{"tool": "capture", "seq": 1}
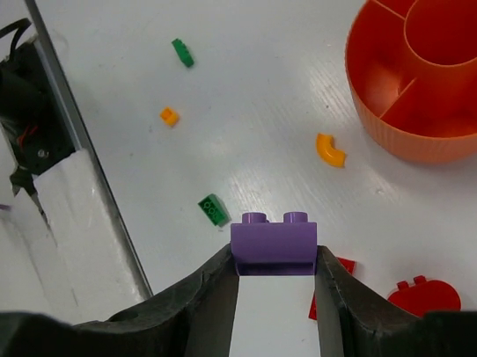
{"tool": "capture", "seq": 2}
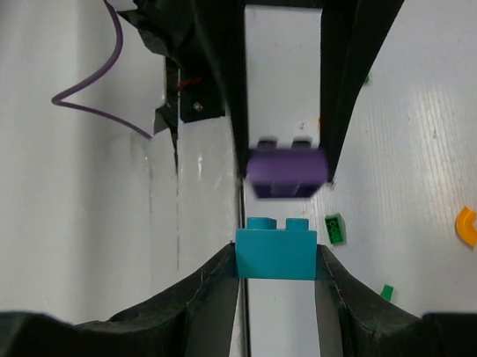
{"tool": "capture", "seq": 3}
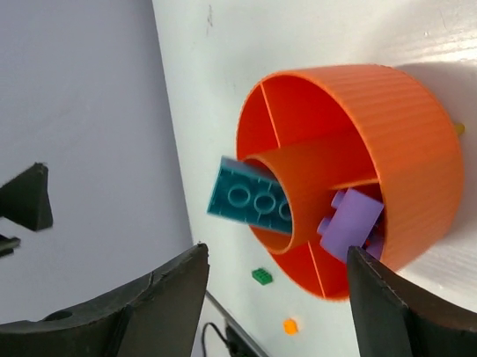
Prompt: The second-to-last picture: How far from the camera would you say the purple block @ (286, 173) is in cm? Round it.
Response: 13

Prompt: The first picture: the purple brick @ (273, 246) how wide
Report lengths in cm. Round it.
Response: 3

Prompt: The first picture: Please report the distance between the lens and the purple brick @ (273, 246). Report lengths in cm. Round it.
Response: 13

